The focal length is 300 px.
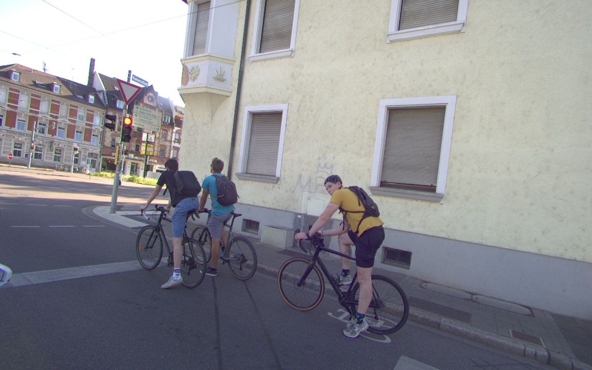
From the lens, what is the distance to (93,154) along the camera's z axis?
177ft

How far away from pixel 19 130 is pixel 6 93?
16.5ft

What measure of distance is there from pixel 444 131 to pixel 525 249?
251 centimetres

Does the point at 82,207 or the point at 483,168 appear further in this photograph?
the point at 82,207

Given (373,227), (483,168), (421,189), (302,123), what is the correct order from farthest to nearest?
(302,123)
(421,189)
(483,168)
(373,227)

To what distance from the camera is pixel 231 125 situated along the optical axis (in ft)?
30.1

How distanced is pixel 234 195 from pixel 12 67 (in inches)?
2444

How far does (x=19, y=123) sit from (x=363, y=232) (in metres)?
62.3

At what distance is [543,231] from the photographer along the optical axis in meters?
5.23

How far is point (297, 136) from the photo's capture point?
793 centimetres

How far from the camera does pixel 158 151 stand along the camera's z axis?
2521 inches

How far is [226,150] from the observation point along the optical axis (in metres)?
9.22

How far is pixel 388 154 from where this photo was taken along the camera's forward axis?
6.85m

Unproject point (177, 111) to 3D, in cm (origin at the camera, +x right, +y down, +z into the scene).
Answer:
(-2920, -1925, 7428)

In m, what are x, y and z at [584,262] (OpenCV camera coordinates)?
(4.65, 1.08, 4.92)

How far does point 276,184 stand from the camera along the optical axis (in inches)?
322

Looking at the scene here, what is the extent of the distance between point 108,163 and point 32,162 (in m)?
12.4

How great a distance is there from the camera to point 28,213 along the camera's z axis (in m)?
8.25

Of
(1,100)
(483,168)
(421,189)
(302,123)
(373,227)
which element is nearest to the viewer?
(373,227)

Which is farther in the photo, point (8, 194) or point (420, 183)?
point (8, 194)

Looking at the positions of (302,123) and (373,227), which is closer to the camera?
(373,227)

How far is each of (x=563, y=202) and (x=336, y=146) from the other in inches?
172

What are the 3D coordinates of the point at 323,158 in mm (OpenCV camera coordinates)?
(649, -821, 7504)
